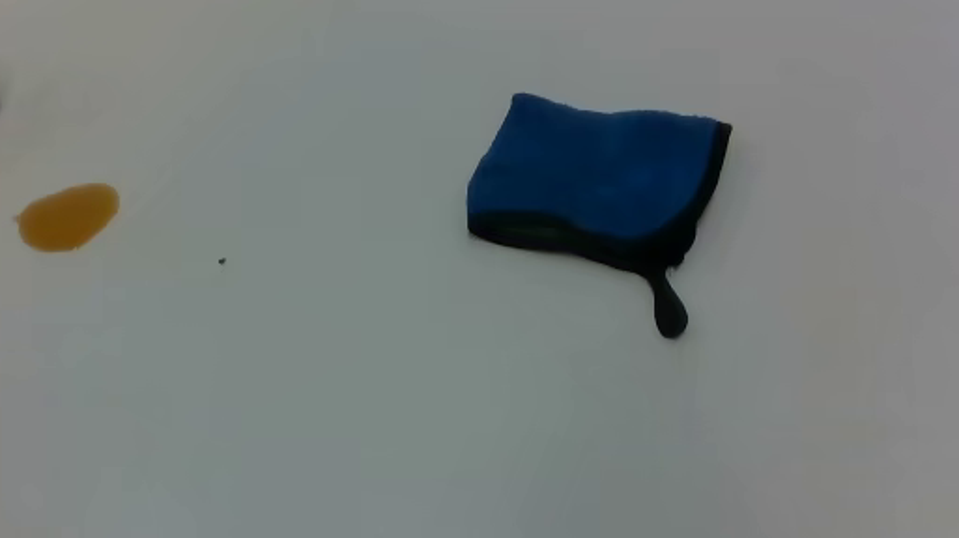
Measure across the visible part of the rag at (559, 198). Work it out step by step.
Actual size ≈ 11.8 cm
Edge pixels: (471, 178), (695, 229)
Size in the image = √((695 − 471)² + (229 − 178)²) = 230 px
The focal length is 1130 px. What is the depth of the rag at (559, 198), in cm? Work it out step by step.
Depth = focal length × actual size ÷ size in the image = 1130 × 11.8 ÷ 230 = 58.0 cm
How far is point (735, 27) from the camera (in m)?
0.666
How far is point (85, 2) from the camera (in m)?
0.723
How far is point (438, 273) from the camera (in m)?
0.589
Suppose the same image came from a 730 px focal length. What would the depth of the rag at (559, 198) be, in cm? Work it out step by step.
Depth = focal length × actual size ÷ size in the image = 730 × 11.8 ÷ 230 = 37.5 cm
